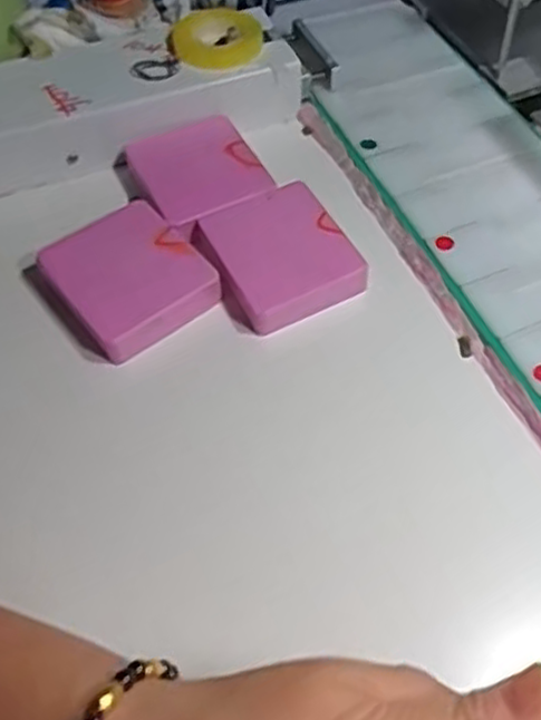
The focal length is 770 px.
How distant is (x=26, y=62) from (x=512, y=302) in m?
0.329

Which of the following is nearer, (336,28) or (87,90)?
(87,90)

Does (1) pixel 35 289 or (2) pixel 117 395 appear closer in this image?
(1) pixel 35 289

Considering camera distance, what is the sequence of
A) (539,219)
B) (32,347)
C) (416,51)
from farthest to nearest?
(416,51) > (32,347) > (539,219)

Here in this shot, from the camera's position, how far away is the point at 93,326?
0.393m

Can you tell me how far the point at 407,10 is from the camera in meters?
0.569

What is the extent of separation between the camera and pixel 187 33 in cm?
47.9

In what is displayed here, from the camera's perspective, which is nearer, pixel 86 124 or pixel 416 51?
pixel 86 124

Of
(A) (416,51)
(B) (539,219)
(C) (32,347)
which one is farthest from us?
(A) (416,51)

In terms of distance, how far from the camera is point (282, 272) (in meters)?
0.403

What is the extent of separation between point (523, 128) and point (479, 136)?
3.2cm

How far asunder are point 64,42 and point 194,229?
17.3cm

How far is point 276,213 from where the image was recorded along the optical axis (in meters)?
0.429

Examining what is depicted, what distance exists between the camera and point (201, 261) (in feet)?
1.328

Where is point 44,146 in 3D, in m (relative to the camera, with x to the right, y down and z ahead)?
(-0.132, -0.126, 0.453)

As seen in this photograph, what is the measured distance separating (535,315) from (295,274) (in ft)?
0.423

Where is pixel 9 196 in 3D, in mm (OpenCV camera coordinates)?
(-157, -100, 473)

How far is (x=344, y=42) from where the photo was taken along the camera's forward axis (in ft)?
1.786

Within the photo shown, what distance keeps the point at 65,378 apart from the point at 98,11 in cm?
24.7

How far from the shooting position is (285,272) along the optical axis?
402 mm

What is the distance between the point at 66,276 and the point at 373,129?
220mm

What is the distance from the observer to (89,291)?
1.331 ft

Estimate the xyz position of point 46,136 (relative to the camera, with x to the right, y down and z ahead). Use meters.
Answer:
(-0.130, -0.131, 0.448)
